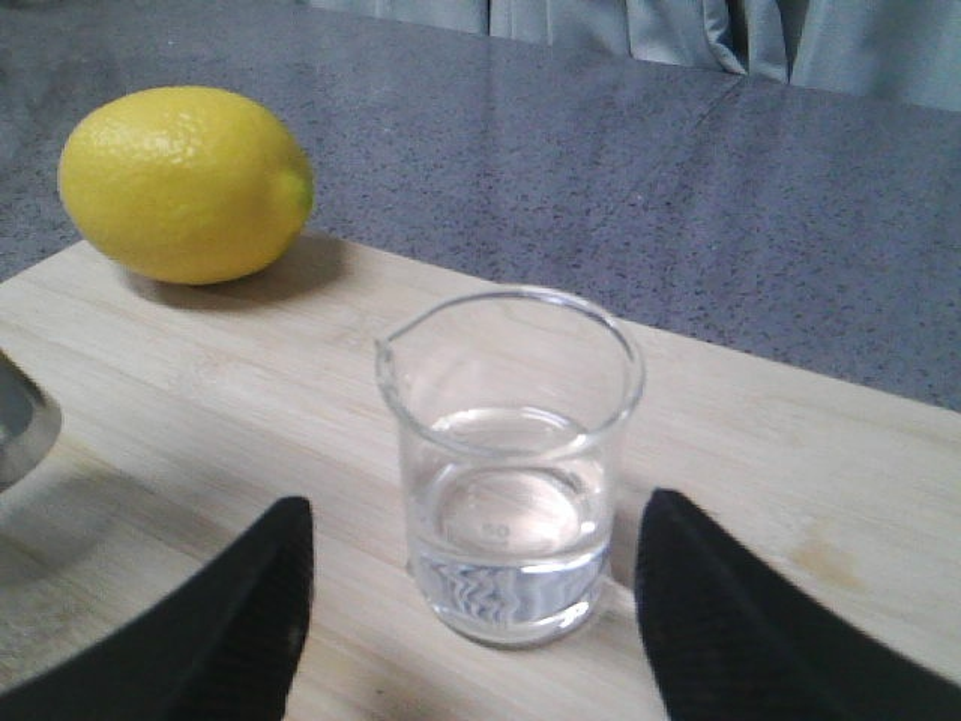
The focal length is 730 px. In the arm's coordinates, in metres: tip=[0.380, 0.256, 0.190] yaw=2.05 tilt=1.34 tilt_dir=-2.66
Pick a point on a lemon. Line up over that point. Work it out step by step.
Lemon: at (185, 181)
Going straight down, the gripper lands at: (500, 714)
Offset right in the image ≈ -0.088 m
Offset up in the image ≈ 0.134 m
Image right, in the arm's axes = (cos(yaw), sin(yaw)) = (cos(2.05), sin(2.05)) = (-0.461, 0.887)
Image up, in the arm's axes = (-sin(yaw), cos(yaw)) = (-0.887, -0.461)
Move = offset right × image right + offset up × image up = -0.088 × (-0.461, 0.887) + 0.134 × (-0.887, -0.461) = (-0.078, -0.140) m
Goal = tip + move = (0.380, 0.256) + (-0.078, -0.140) = (0.302, 0.116) m
Distance to move = √((-0.078)² + (-0.140)²) = 0.160 m
Already lined up (within 0.02 m)? 0.160 ≥ 0.02, so no
